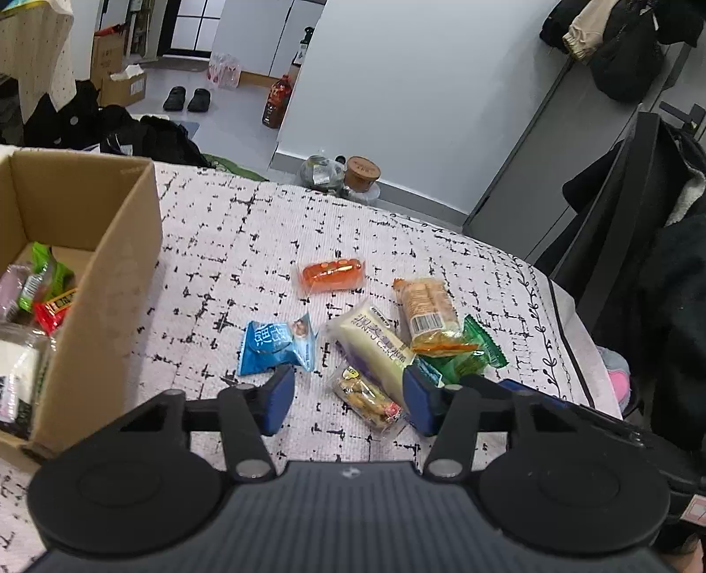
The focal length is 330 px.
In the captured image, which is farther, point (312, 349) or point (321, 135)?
point (321, 135)

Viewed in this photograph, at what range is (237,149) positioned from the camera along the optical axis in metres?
1.297

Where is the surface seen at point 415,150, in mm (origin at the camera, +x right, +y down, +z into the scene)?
(272, -593, 1241)

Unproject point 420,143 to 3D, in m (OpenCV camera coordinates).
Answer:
(0.289, -0.617, 1.214)

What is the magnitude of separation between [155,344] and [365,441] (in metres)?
0.163

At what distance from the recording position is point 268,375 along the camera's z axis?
0.222m

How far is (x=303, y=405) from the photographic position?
214mm

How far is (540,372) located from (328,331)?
0.736ft

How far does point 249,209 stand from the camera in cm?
32.6

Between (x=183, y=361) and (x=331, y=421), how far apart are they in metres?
0.110

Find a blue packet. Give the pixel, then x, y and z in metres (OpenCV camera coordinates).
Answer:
[276, 346], at (-0.048, 0.034, 0.209)

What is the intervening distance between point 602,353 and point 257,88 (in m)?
2.348

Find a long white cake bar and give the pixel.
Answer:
(373, 353)

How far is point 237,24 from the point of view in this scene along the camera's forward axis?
63.22 inches

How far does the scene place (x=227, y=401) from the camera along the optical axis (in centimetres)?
8.8

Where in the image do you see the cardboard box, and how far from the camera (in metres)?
(110,282), 0.141 metres

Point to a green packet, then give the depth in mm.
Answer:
(475, 357), 243 mm

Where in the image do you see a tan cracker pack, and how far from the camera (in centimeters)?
(426, 315), 25.1 centimeters

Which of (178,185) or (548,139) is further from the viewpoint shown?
(548,139)

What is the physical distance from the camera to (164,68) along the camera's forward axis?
5.996ft

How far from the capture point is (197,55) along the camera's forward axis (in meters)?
2.086

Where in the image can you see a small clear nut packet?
(366, 399)

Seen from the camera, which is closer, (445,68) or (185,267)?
(185,267)
